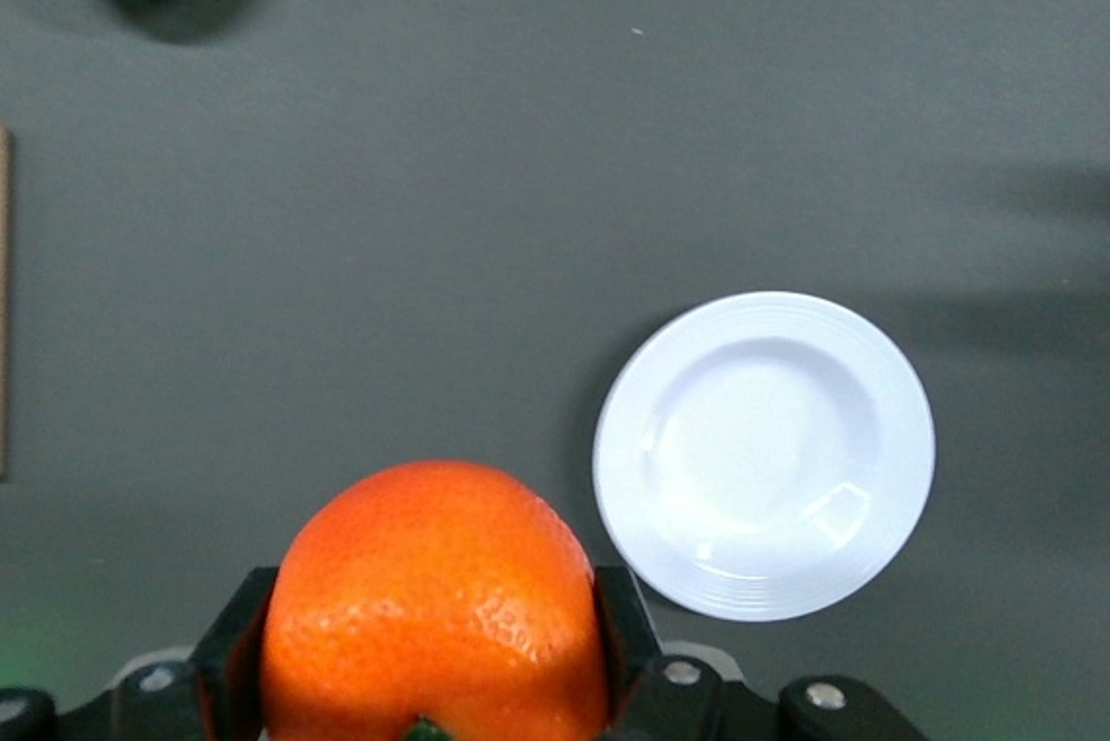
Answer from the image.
is the orange located at column 434, row 671 farther from the camera than the plate located at column 765, row 446 or closer? one word please closer
Given that the orange located at column 434, row 671 won't move, must the plate located at column 765, row 446 go left or right to reach it? left
From this view, does the plate located at column 765, row 446 appear narrower than 30 centimeters? True or false? true
